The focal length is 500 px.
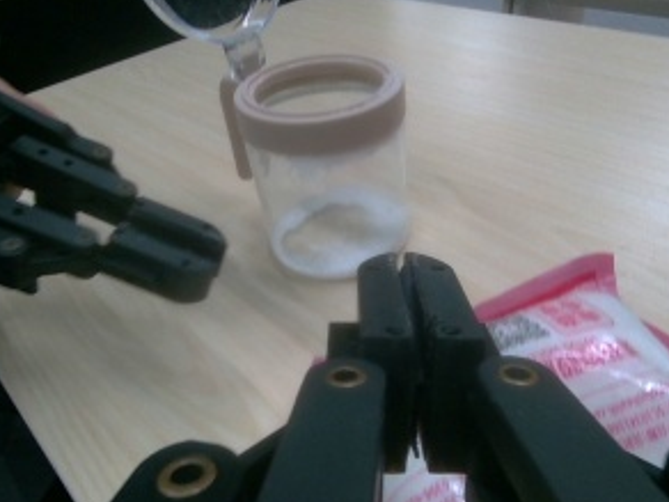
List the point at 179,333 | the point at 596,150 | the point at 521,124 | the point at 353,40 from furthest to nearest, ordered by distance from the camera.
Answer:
the point at 353,40 → the point at 521,124 → the point at 596,150 → the point at 179,333

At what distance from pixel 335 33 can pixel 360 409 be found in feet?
1.838

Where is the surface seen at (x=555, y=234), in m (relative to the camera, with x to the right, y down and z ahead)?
(0.122, -0.009, 0.269)

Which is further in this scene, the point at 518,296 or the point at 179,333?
the point at 179,333

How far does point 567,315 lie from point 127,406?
0.600 ft

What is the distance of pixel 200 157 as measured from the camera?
0.378 meters

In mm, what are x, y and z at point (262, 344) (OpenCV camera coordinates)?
(-34, 44, 233)

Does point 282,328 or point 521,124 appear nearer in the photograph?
point 282,328

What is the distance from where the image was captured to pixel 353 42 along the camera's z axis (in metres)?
0.531

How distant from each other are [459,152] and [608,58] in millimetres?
213

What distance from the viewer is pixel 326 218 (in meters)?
0.235

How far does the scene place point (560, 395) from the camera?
0.064 m

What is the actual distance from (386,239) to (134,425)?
142 mm

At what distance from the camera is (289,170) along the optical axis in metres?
0.219

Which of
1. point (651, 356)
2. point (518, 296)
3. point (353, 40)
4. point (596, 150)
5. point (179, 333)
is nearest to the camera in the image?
point (651, 356)

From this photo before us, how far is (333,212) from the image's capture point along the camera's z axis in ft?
0.764

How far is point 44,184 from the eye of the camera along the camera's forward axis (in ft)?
0.689

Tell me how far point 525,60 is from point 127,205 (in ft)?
1.269

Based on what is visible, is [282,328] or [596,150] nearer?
[282,328]

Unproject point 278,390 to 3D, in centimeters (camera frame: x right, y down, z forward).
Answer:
(-2.4, 6.0, 21.3)

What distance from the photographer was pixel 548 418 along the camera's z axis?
0.059 metres

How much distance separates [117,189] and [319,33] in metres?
0.421

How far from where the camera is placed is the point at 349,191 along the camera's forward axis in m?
0.227
